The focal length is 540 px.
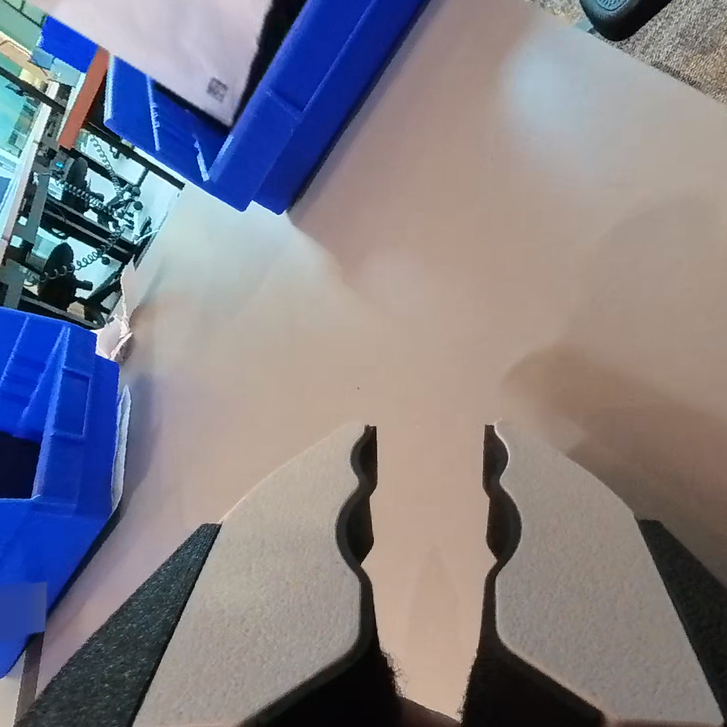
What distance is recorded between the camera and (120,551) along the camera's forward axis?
1.300 ft

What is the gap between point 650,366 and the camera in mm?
139

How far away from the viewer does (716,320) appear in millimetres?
130

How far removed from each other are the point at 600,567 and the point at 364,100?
0.341 m

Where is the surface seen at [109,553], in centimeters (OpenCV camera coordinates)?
(-19.0, 14.9, 41.3)

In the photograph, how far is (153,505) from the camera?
15.01 inches

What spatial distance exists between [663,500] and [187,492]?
0.294 metres

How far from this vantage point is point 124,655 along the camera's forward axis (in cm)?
7.0

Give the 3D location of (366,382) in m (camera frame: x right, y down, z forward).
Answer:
(0.003, 0.011, 0.240)

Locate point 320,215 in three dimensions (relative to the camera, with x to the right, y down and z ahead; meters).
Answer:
(-0.023, -0.082, 0.348)

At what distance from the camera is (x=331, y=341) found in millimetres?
278

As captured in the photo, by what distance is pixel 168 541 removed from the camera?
1.108 feet

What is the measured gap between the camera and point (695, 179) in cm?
15.4

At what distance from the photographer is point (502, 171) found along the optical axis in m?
0.226
